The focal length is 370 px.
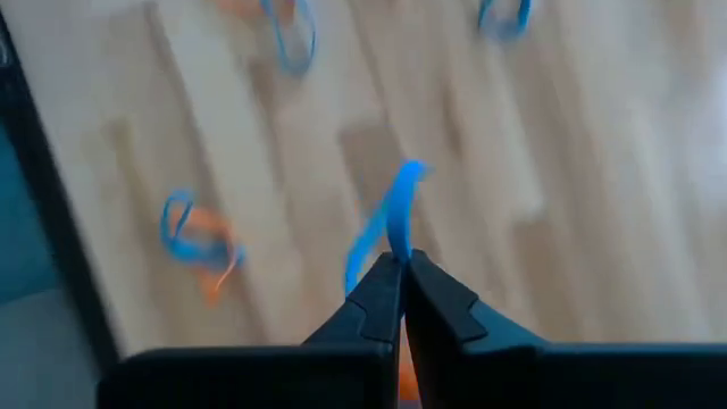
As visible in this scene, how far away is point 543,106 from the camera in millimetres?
272

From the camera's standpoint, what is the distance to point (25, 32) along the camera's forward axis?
0.238m

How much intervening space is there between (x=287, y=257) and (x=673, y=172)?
0.978 ft

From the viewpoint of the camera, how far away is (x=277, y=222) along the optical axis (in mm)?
255

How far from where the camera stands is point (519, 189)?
0.271 meters

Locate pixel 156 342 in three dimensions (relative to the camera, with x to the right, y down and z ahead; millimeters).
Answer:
(-146, 93, 249)

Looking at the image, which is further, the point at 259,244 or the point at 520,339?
the point at 259,244

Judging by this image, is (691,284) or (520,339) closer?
(520,339)

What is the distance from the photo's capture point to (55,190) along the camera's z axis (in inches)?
9.48

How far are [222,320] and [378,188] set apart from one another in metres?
0.142

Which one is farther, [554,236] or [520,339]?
[554,236]

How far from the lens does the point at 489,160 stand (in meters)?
0.269

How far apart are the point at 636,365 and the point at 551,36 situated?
29.6 cm

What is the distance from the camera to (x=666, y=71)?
11.05 inches

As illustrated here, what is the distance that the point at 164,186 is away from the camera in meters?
0.248

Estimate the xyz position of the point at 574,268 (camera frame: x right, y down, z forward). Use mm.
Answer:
(153, 48, 276)

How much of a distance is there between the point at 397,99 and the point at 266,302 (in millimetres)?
169
